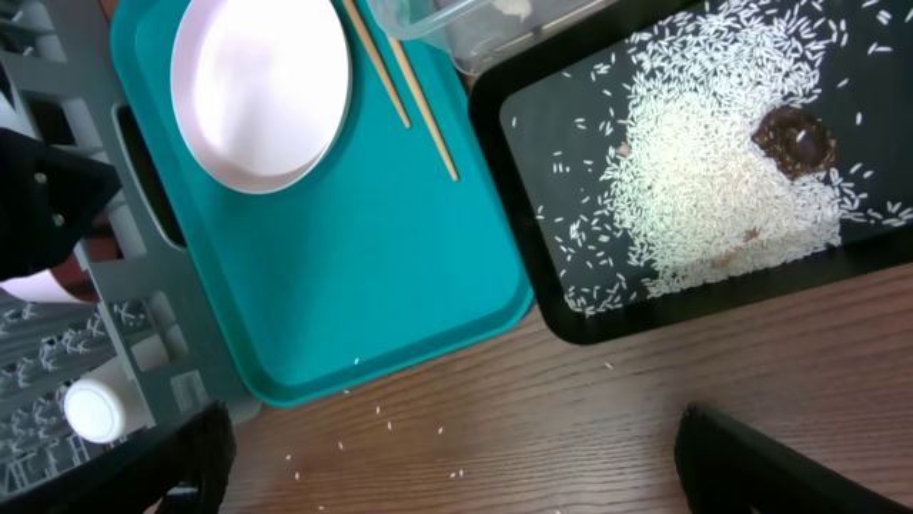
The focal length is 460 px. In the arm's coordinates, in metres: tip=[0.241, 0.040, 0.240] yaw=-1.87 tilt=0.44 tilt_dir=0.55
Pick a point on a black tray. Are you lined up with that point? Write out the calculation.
Black tray: pixel (876, 249)
Where the gripper would land: (572, 259)
Offset right in the image ≈ 0.166 m
Offset up in the image ≈ 0.018 m
Image right, in the arm's axes = (cos(yaw), sin(yaw)) = (cos(-1.87), sin(-1.87)) = (-0.295, -0.956)
Image up, in the arm's axes = (-sin(yaw), cos(yaw)) = (0.956, -0.295)
Move = offset right × image right + offset up × image up = 0.166 × (-0.295, -0.956) + 0.018 × (0.956, -0.295) = (-0.032, -0.164) m
Goal = tip + move = (0.241, 0.040) + (-0.032, -0.164) = (0.209, -0.124) m
Distance to move = √((-0.032)² + (-0.164)²) = 0.167 m
Lined up (within 0.02 m)? 0.167 ≥ 0.02, so no
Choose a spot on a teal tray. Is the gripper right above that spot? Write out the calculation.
Teal tray: pixel (360, 264)
Where the gripper would land: (572, 259)
Offset right in the image ≈ -0.173 m
Offset up in the image ≈ -0.016 m
Image right, in the arm's axes = (cos(yaw), sin(yaw)) = (cos(-1.87), sin(-1.87)) = (-0.295, -0.956)
Image up, in the arm's axes = (-sin(yaw), cos(yaw)) = (0.956, -0.295)
Move = offset right × image right + offset up × image up = -0.173 × (-0.295, -0.956) + (-0.016) × (0.956, -0.295) = (0.036, 0.170) m
Goal = tip + move = (0.241, 0.040) + (0.036, 0.170) = (0.277, 0.210) m
Distance to move = √(0.036² + 0.170²) = 0.174 m
Lined up (within 0.02 m)? 0.174 ≥ 0.02, so no
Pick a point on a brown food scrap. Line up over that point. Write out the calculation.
Brown food scrap: pixel (803, 156)
Where the gripper would land: (572, 259)
Offset right in the image ≈ 0.125 m
Offset up in the image ≈ 0.069 m
Image right, in the arm's axes = (cos(yaw), sin(yaw)) = (cos(-1.87), sin(-1.87)) = (-0.295, -0.956)
Image up, in the arm's axes = (-sin(yaw), cos(yaw)) = (0.956, -0.295)
Move = offset right × image right + offset up × image up = 0.125 × (-0.295, -0.956) + 0.069 × (0.956, -0.295) = (0.029, -0.140) m
Goal = tip + move = (0.241, 0.040) + (0.029, -0.140) = (0.270, -0.100) m
Distance to move = √(0.029² + (-0.140)²) = 0.143 m
Lined up already (within 0.02 m)? 0.143 ≥ 0.02, so no
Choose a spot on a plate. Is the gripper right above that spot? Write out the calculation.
Plate: pixel (261, 64)
Where the gripper would land: (572, 259)
Offset right in the image ≈ -0.266 m
Offset up in the image ≈ 0.152 m
Image right, in the arm's axes = (cos(yaw), sin(yaw)) = (cos(-1.87), sin(-1.87)) = (-0.295, -0.956)
Image up, in the arm's axes = (-sin(yaw), cos(yaw)) = (0.956, -0.295)
Move = offset right × image right + offset up × image up = -0.266 × (-0.295, -0.956) + 0.152 × (0.956, -0.295) = (0.224, 0.209) m
Goal = tip + move = (0.241, 0.040) + (0.224, 0.209) = (0.465, 0.249) m
Distance to move = √(0.224² + 0.209²) = 0.306 m
Lined up (within 0.02 m)? 0.306 ≥ 0.02, so no
